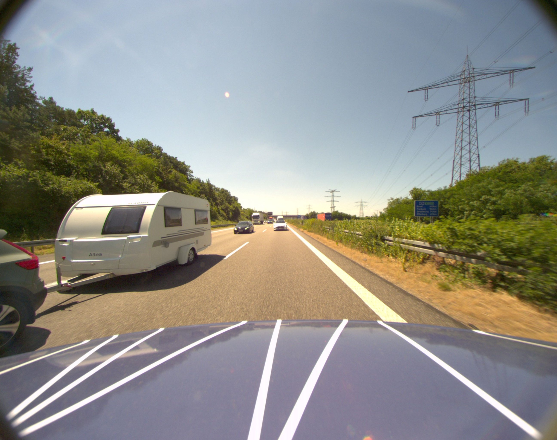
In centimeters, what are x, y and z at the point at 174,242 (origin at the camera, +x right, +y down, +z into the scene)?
(-319, 61, 592)

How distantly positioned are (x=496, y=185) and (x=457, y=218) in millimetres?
6242

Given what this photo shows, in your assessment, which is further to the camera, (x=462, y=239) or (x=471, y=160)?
(x=471, y=160)

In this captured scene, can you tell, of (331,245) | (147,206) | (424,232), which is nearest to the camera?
(147,206)

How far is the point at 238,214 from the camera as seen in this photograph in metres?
77.4

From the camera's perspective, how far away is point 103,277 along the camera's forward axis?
467cm

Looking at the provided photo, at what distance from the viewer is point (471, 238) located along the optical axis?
4124 mm

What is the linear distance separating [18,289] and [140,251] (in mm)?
2265

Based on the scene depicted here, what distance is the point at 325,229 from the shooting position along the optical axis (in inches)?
681

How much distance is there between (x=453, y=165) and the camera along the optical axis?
2008 inches

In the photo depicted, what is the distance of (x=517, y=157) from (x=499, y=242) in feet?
183

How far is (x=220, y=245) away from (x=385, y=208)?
5206 cm

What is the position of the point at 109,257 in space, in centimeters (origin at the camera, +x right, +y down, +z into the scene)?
(-412, 86, 473)

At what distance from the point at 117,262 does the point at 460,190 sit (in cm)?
4621

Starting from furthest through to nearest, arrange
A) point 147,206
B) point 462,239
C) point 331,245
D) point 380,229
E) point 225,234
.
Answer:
point 225,234 > point 331,245 > point 380,229 > point 147,206 > point 462,239

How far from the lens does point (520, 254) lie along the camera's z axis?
351 cm

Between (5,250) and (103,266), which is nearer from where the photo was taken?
(5,250)

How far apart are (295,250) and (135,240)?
7003 millimetres

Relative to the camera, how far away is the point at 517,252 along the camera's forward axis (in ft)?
10.8

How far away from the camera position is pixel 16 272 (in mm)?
2581

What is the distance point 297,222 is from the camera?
131 ft

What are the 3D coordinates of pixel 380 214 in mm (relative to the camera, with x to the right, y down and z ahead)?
(27615, -1984, 53679)

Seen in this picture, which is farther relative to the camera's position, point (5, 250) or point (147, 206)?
point (147, 206)
